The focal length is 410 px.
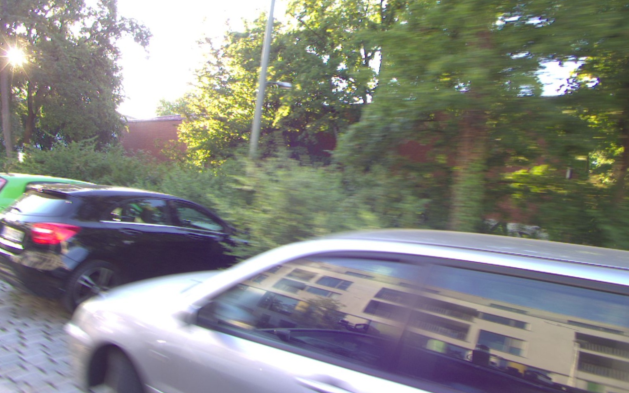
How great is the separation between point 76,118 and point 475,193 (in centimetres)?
1851

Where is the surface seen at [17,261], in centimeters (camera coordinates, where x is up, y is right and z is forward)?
(-65, -307, 404)

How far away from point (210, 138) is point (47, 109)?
9093 millimetres

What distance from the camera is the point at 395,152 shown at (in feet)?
20.3

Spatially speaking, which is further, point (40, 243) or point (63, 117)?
point (63, 117)

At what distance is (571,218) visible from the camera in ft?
18.1

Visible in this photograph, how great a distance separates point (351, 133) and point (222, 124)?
1667cm

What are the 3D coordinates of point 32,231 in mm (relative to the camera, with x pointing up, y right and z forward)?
(-354, -2962, 4131)

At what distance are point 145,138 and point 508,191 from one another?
39644 mm

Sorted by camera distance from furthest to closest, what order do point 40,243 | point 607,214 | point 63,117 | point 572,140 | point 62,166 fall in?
point 63,117
point 62,166
point 607,214
point 572,140
point 40,243

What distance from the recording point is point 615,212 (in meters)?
5.72

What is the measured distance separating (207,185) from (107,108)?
12.7 metres

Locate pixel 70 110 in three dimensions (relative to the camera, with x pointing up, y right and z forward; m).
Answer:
(3.73, -10.94, 18.10)

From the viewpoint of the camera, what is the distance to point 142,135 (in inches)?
1603

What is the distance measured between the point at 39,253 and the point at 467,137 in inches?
201

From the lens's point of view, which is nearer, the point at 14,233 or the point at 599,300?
the point at 599,300

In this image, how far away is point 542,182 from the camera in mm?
7126

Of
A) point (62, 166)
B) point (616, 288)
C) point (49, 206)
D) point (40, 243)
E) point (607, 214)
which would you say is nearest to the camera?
point (616, 288)

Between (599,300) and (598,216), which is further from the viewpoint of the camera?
(598,216)

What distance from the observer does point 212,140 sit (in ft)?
73.3

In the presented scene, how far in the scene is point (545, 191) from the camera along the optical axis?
7.47 meters

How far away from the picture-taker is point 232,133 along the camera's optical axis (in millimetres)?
21326

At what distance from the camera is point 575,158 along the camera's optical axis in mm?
8700
